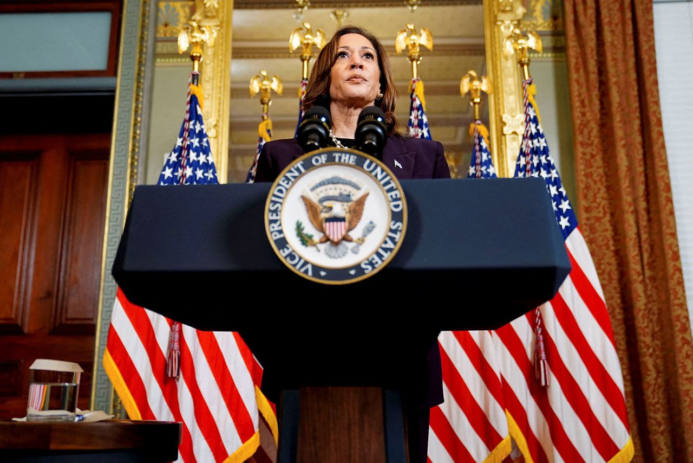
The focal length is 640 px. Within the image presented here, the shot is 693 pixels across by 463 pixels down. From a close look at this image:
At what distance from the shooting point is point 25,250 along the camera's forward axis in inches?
157

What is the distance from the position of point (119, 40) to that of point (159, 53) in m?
0.27

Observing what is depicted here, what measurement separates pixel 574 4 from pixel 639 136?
0.93 metres

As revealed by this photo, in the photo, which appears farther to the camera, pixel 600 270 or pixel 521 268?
pixel 600 270

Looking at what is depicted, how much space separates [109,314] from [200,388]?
2.94 feet

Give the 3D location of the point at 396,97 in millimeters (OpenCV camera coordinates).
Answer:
(133, -357, 1726)

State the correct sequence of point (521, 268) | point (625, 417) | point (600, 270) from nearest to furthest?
point (521, 268) → point (625, 417) → point (600, 270)

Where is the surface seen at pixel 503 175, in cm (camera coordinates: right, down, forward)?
(88, -31, 361)

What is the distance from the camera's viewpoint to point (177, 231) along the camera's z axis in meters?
0.81

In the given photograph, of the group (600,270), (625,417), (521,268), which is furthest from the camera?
(600,270)

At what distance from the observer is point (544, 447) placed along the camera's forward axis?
9.57 feet

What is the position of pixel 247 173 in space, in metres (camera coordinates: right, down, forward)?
(-0.57, -0.33, 3.70)

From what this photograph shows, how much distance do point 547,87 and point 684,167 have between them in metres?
0.89

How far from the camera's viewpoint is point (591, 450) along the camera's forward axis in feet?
9.13

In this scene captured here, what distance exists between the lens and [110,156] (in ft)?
12.7

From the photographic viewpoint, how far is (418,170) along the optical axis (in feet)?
4.61

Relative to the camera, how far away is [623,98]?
367 centimetres

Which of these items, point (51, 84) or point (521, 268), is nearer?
point (521, 268)

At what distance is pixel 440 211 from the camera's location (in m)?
0.78

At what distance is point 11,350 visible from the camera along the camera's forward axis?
380 cm

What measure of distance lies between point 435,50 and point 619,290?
1.79 metres

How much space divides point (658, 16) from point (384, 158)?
3339 mm

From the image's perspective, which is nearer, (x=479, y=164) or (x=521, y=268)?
(x=521, y=268)
